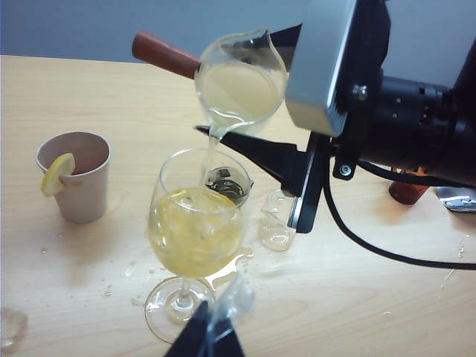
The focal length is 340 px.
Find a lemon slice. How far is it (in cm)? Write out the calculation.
Location: (63, 165)
Edge pixels: (46, 195), (69, 153)
Apparent size = √((69 - 46)² + (195 - 153)²) = 48 px
Real size ≈ 4.8 cm
Distance from the camera = focal length · real size / apparent size = 340 · 4.8 / 48 = 34.0 cm
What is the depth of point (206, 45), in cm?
74.7
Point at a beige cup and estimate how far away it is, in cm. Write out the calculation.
Location: (82, 201)
Edge pixels: (63, 134), (102, 214)
Apparent size = √((102 - 63)² + (214 - 134)²) = 89 px
Real size ≈ 10.7 cm
Distance from the camera = focal length · real size / apparent size = 340 · 10.7 / 89 = 40.9 cm
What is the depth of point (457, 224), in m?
0.571
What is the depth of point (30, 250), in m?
0.382
